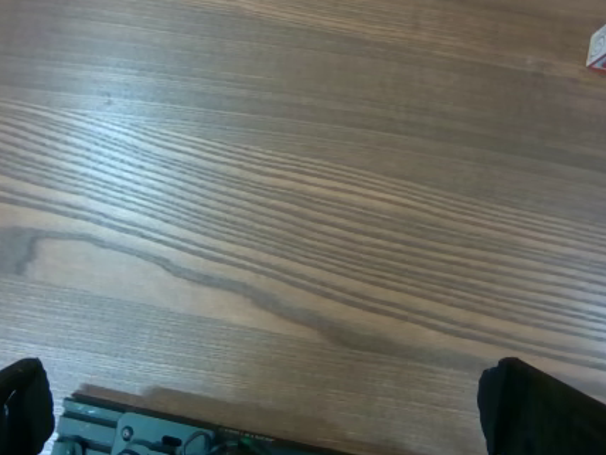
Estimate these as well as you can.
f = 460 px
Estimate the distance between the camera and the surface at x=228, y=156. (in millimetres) 400
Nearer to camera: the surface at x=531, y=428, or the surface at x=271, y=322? surface at x=531, y=428
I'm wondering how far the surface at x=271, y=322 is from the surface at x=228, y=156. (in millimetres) 148
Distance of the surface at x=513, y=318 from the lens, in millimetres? 395
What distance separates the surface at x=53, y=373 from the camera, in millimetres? 381
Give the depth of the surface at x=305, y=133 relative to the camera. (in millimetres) 404
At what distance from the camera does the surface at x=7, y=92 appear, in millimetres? 400
